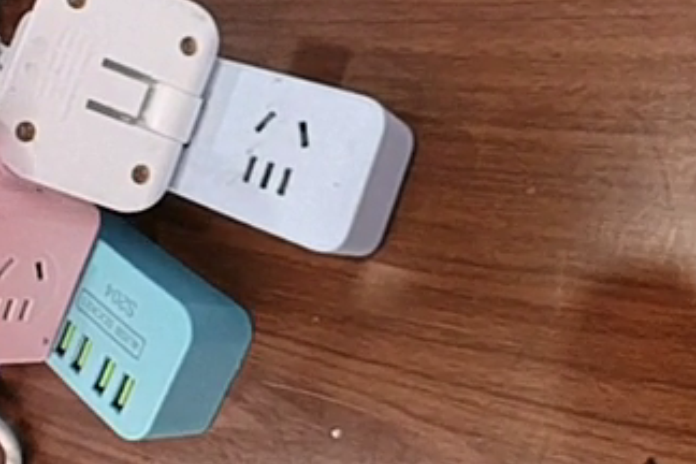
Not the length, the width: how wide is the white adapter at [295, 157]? 4.3 centimetres
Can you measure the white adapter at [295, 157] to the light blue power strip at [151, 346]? 7.2 centimetres
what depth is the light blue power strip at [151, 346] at 20.3 centimetres
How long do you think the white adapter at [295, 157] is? 6.4 centimetres
